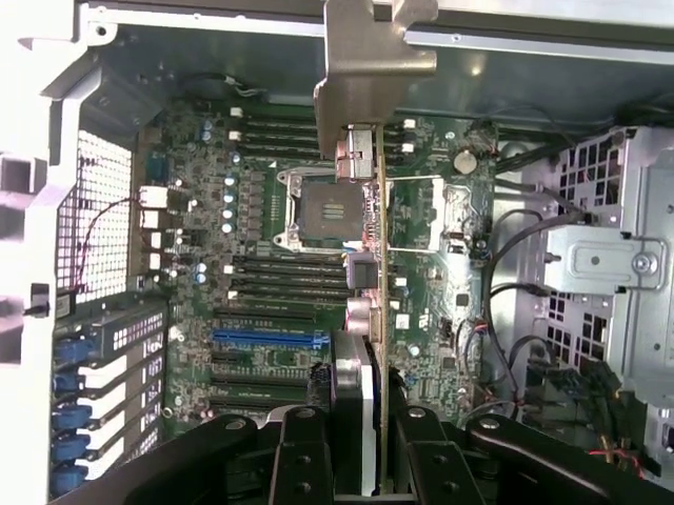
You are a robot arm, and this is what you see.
The real-world width of the silver bracket located at (593, 260) is close to 5 centimeters.
In the comparison between the silver bracket located at (593, 260) and the motherboard located at (268, 230), the closer to the camera is the silver bracket.
The physical length of the silver bracket located at (593, 260) comes to roughly 8 centimeters.
